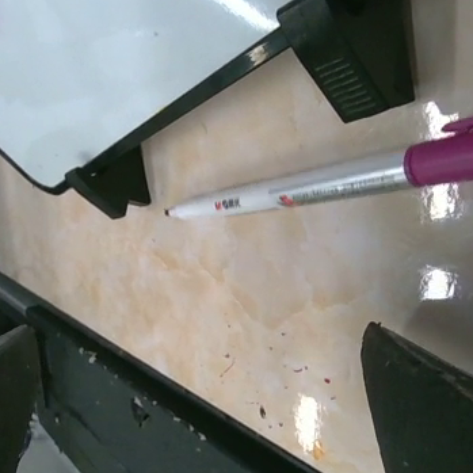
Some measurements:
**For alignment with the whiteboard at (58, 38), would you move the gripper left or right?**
Left

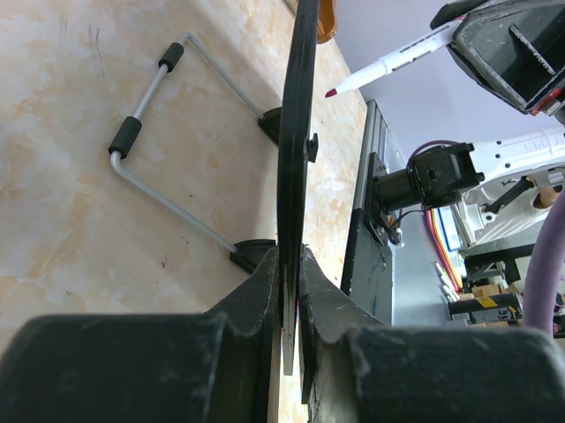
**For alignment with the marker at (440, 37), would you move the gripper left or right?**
Right

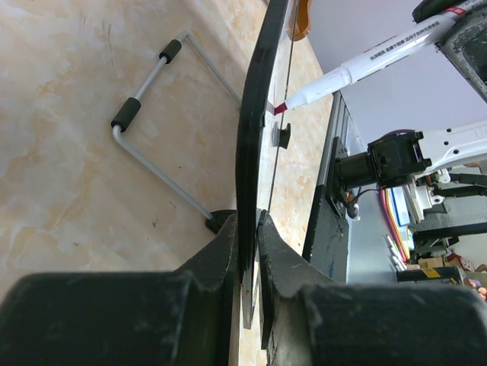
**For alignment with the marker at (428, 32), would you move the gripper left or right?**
Right

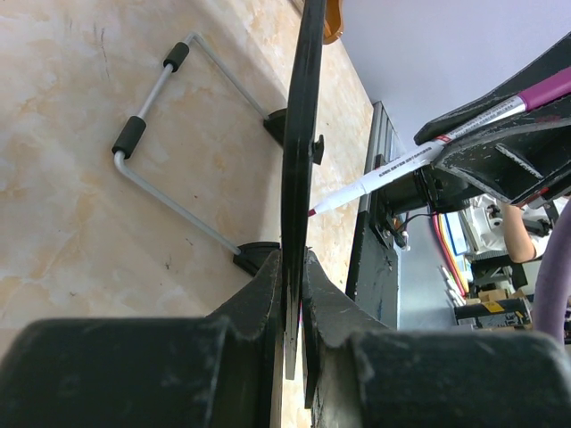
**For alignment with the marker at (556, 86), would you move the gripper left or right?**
Right

